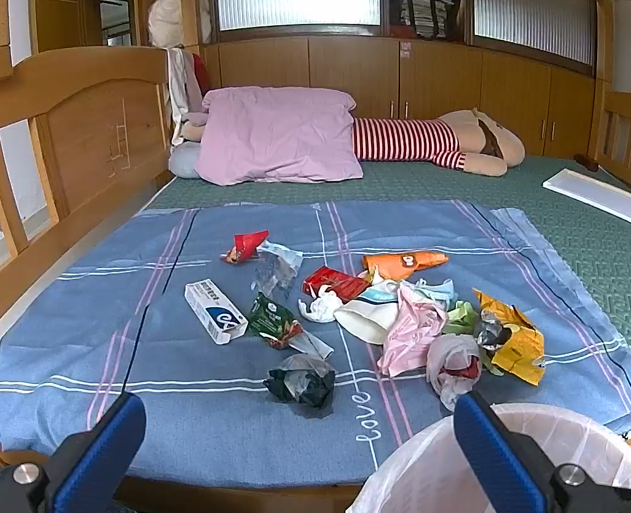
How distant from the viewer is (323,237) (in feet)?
2.496

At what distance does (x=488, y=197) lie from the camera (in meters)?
1.005

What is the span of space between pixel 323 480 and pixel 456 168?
3.816 feet

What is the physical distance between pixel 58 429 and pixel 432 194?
1.001 m

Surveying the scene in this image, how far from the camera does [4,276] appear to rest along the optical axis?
1.614ft

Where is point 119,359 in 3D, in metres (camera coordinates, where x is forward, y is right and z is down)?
(0.449, -0.266, 0.135)

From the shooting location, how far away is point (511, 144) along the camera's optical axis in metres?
1.262

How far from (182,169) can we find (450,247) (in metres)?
0.868

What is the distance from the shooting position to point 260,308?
516 mm

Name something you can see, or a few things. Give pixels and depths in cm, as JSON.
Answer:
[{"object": "pink bag", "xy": [410, 332], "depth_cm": 43.2}, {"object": "blue sheet", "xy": [215, 423], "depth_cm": 37.5}, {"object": "pink pillow", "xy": [277, 134], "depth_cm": 112.6}, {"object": "dark crumpled bag", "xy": [301, 380], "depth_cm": 38.3}, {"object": "striped plush toy", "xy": [431, 140], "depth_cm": 126.7}, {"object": "yellow wrapper", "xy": [513, 343], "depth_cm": 35.8}]

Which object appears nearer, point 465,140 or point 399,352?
point 399,352

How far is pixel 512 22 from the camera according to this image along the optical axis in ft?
4.456

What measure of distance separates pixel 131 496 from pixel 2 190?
54.2 cm

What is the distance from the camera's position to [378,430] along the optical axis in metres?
0.365

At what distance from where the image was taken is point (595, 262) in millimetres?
683

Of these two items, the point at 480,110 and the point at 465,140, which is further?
the point at 480,110

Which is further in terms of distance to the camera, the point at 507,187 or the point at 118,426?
the point at 507,187

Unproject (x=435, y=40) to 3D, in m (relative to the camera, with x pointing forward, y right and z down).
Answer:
(1.446, 0.544, -0.981)
